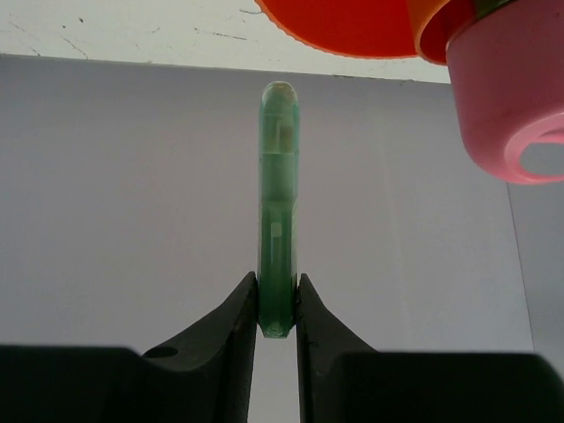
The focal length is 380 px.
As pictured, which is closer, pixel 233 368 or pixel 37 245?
pixel 233 368

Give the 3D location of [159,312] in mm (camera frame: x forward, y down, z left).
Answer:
(370, 98, 118)

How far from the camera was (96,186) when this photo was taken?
14.05 inches

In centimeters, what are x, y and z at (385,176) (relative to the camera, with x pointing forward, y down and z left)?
(49.8, -4.6, -13.5)

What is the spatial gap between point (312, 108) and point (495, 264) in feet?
1.229

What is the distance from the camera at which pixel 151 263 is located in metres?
0.372

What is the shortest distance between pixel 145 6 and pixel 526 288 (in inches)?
25.36

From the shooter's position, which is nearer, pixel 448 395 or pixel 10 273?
pixel 448 395

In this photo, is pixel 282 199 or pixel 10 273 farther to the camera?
pixel 10 273

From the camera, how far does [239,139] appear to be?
0.416 metres

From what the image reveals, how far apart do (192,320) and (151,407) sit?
43 millimetres

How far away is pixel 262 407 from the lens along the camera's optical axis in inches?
15.91

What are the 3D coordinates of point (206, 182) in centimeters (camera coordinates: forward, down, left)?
(39.9, -3.0, 7.7)

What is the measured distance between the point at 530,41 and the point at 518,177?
3.4 cm

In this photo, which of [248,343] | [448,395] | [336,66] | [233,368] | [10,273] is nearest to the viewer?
[448,395]

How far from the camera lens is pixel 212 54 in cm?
30.8

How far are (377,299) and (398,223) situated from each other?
0.340ft

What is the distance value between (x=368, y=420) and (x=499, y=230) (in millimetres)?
649

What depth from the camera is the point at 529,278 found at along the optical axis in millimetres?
588

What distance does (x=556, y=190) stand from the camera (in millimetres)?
537

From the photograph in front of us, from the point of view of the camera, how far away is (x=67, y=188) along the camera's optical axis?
34.7cm

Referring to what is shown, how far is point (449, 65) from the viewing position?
103 mm

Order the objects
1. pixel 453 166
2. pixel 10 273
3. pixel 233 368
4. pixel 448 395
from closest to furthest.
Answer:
pixel 448 395 < pixel 233 368 < pixel 10 273 < pixel 453 166
